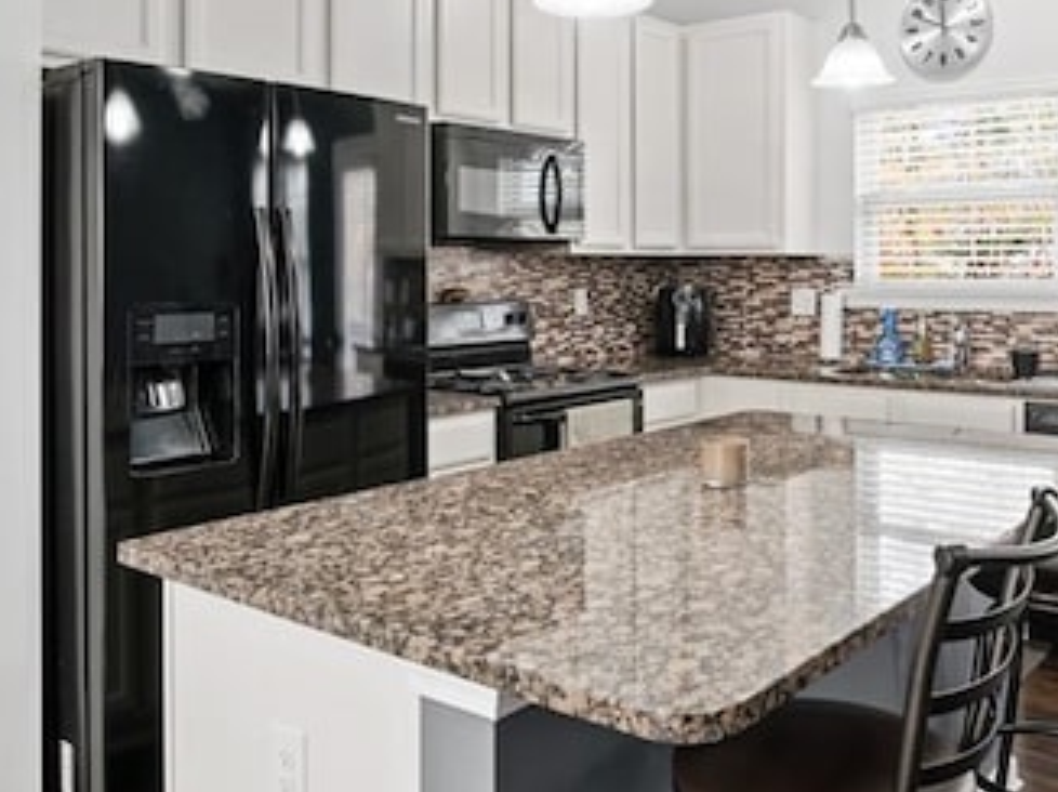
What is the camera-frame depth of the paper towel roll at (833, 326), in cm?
492.6
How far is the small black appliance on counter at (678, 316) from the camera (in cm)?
527.7
